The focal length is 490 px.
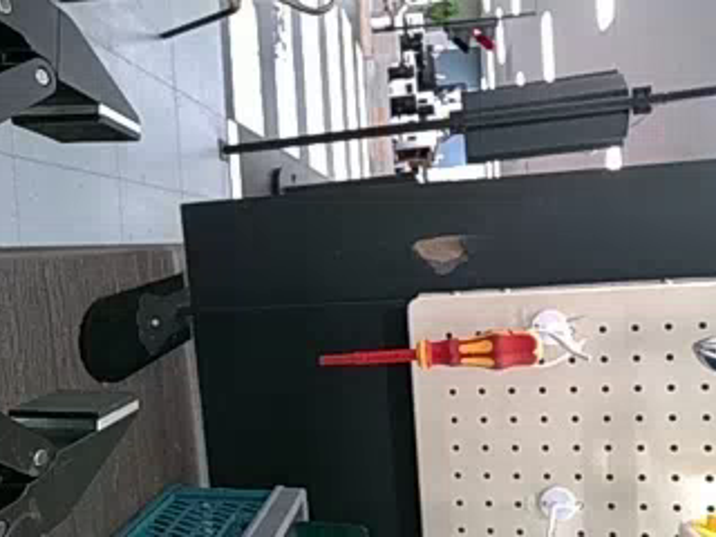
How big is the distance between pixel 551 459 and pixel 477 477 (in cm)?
8.1

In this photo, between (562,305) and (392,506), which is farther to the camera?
(392,506)

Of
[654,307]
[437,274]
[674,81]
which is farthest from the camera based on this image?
[674,81]

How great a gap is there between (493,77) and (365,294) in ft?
16.193

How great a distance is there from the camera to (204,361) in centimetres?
64.9

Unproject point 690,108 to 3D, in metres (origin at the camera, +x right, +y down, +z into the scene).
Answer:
(2.401, -1.161, 3.498)

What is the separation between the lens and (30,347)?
18.07 inches

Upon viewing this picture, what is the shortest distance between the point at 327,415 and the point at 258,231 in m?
0.254

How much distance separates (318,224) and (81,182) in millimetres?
1280

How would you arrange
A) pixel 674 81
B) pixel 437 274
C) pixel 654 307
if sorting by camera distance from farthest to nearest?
pixel 674 81, pixel 437 274, pixel 654 307

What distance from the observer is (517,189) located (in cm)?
57.1

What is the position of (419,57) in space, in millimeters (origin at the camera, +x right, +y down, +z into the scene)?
(634, -2198, 5007)

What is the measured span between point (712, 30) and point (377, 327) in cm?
398.5

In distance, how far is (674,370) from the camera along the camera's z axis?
1.603 ft

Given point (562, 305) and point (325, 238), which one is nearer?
point (562, 305)

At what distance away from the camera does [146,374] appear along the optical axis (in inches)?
23.42

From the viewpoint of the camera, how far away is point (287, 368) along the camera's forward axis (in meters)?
0.624

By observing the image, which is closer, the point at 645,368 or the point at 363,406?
the point at 645,368

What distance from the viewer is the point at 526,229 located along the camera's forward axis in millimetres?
566

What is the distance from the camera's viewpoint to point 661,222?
0.534 metres

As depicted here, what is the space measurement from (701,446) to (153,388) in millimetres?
614

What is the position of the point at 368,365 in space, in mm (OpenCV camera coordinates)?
(12, 121, 602)

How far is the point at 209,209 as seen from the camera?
2.146 ft
